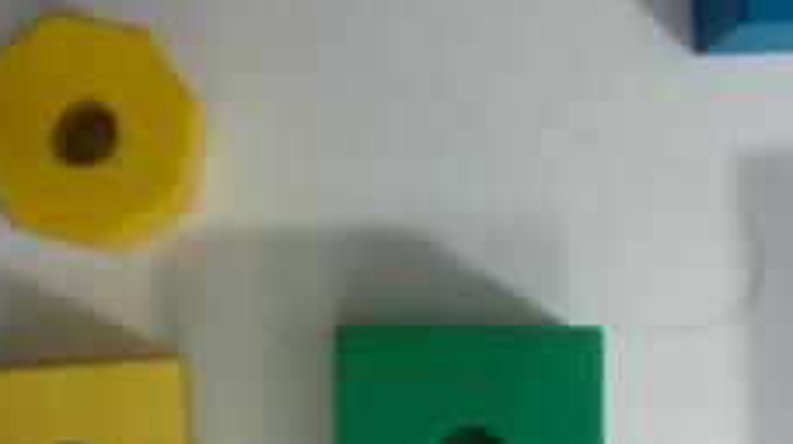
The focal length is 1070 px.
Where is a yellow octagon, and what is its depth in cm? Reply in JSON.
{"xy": [85, 131], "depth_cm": 26.4}
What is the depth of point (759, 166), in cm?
27.1
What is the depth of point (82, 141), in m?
0.264
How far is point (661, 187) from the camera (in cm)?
27.0
